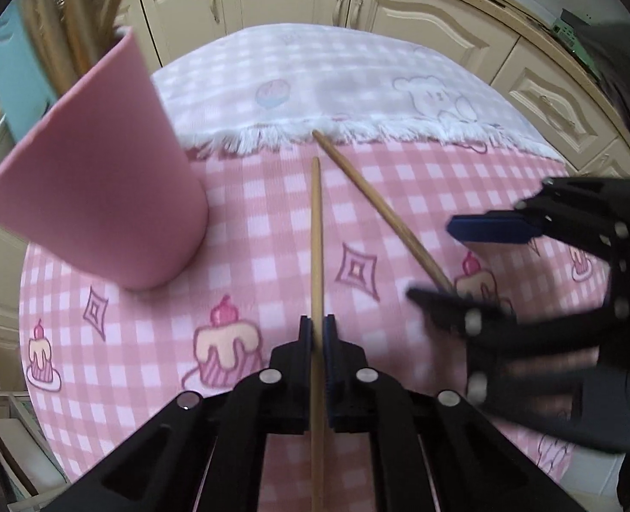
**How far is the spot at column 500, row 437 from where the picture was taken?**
45 mm.

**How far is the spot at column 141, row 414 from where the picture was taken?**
102 mm.

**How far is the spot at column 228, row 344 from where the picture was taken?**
121 mm.

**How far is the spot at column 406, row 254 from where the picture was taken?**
143 mm.

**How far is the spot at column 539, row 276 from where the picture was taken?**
146 mm.

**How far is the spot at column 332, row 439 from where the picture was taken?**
109 mm.

